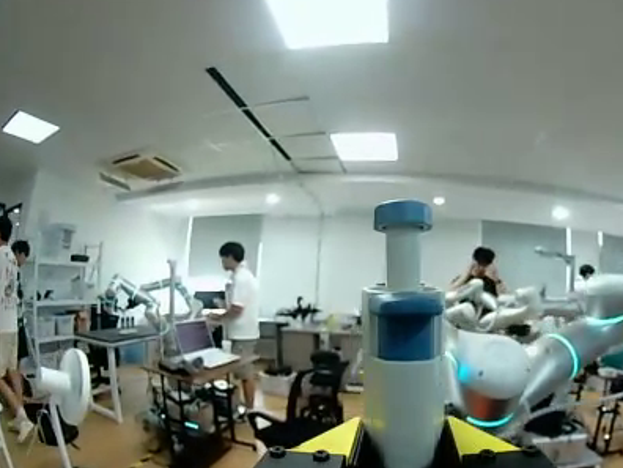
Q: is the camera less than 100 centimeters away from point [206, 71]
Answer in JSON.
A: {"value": false}
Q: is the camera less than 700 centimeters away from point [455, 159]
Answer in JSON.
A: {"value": true}
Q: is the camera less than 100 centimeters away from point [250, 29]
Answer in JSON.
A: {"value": false}
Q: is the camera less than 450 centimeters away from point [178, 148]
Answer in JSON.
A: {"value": true}
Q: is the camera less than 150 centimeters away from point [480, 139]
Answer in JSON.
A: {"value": false}
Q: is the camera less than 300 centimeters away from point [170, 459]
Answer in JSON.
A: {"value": true}
